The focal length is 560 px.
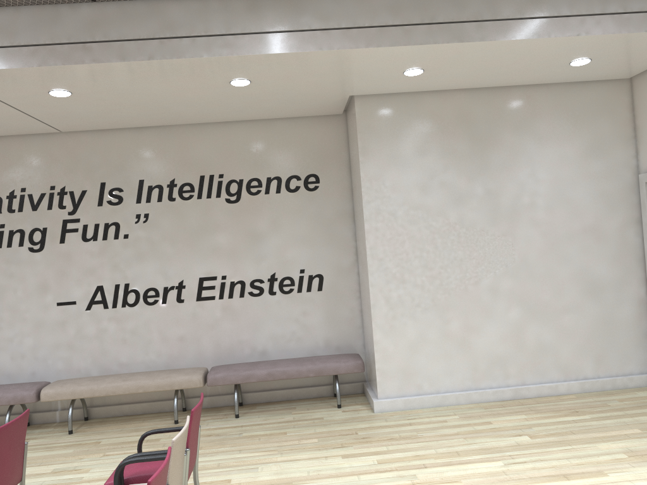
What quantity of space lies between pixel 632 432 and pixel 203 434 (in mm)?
4128

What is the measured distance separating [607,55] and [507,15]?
1375mm

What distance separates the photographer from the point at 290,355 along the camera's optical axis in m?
7.01

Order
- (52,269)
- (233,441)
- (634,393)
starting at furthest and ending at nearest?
(52,269), (634,393), (233,441)

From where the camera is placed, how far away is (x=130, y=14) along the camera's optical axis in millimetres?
4565

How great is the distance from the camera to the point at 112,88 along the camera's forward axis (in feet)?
17.1

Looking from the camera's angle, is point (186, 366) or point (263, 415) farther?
point (186, 366)

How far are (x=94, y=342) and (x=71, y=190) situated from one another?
6.19 feet

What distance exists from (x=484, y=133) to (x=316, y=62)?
235 cm

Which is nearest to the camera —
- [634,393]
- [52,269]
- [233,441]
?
[233,441]

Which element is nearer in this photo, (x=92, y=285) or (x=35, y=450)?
(x=35, y=450)

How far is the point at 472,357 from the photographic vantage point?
6.28 metres

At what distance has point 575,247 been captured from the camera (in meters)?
6.36

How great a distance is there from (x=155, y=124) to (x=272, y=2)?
2.72m

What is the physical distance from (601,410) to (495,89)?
3.59 meters

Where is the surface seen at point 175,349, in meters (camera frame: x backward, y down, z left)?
(-6.92, 1.32, 1.82)

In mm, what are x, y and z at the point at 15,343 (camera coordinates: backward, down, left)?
(-6803, 1225, 3740)

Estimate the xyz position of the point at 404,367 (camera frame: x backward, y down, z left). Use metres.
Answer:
(-6.23, 1.39, -0.90)

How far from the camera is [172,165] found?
273 inches

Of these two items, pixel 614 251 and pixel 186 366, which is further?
pixel 186 366

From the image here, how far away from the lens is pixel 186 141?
694 centimetres

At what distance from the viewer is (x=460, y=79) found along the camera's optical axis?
585cm

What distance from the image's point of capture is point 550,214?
6.35m
